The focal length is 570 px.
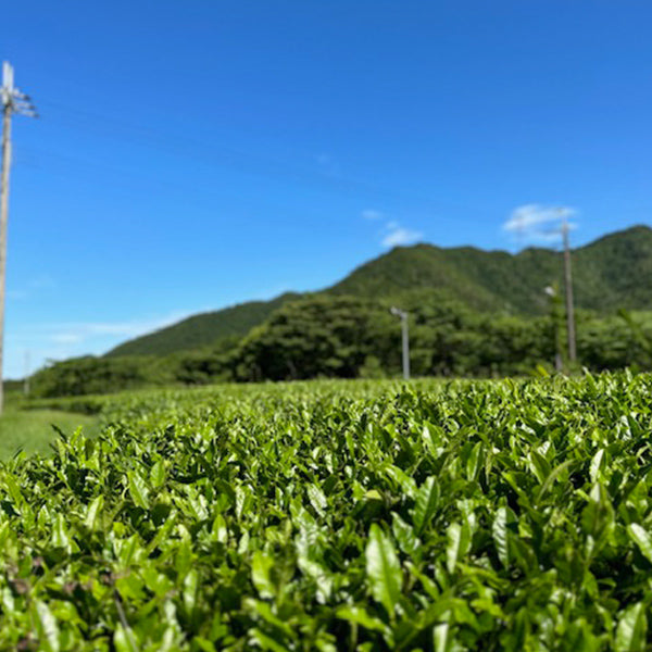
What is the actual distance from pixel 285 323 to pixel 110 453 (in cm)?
5000

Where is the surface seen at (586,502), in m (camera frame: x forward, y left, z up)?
(1.71, -0.78, -0.53)

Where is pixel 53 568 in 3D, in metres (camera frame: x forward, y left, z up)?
(1.38, 0.66, -0.59)

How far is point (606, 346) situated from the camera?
33906 mm

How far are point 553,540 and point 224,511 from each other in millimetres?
986

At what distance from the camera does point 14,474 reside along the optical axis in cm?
257

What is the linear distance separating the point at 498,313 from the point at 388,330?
9.84m

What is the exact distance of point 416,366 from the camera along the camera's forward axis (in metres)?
46.2

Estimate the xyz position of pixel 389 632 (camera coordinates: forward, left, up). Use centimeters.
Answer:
(115, -13, -62)

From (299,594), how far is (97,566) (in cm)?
57

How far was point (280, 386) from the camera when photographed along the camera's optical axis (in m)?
13.3

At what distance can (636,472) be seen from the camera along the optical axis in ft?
6.30

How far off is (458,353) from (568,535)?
152ft

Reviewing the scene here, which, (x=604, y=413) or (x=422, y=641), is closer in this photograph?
(x=422, y=641)

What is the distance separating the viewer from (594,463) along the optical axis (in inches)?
74.1

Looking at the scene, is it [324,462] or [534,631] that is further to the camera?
[324,462]

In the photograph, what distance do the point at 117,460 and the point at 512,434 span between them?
1.78 m

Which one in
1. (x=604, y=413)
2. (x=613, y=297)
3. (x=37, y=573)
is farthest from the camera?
(x=613, y=297)

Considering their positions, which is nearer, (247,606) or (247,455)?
(247,606)

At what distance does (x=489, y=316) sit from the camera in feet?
155

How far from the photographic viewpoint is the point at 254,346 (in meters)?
54.2

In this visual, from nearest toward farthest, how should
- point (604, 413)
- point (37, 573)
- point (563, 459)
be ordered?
point (37, 573) → point (563, 459) → point (604, 413)

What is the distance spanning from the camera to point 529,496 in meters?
1.72
